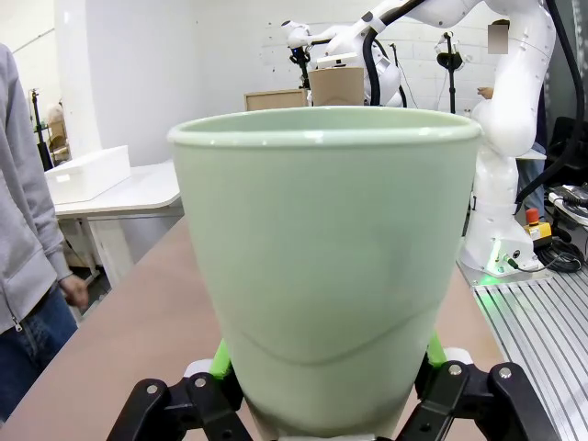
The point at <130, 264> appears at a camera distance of 1.938 meters.
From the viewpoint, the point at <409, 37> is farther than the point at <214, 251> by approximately 2.664 meters.
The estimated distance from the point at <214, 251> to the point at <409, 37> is 3.422 meters.
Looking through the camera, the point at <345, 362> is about 0.074 meters away.
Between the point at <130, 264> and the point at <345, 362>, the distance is 2.150 meters.
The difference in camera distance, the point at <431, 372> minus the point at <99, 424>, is -0.180 meters.
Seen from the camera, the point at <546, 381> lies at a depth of 0.398 meters.
